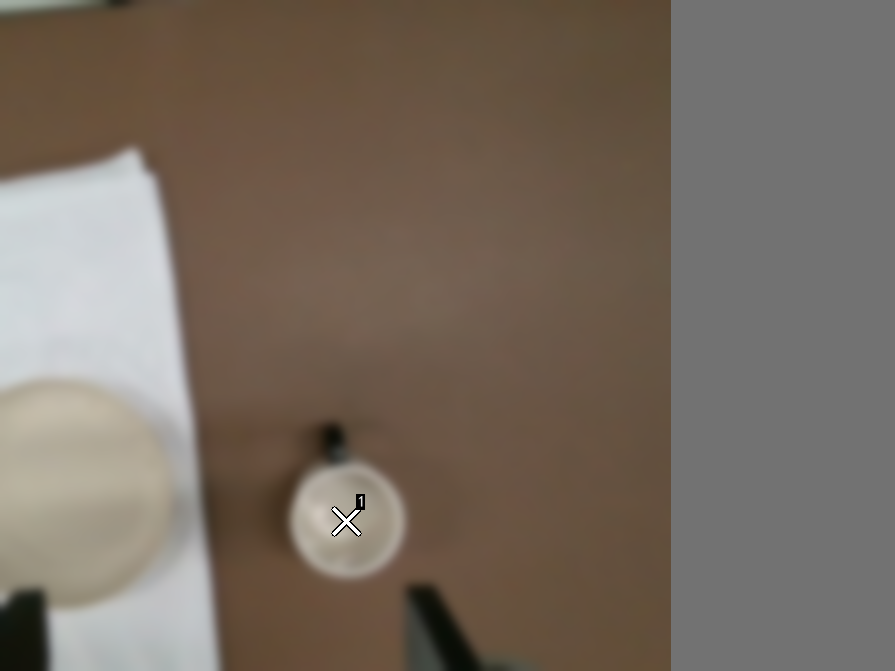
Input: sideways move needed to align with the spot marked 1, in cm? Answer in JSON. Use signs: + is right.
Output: {"right_cm": 9.3}
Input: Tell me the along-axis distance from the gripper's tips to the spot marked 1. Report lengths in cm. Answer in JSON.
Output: {"result_cm": 41.6}
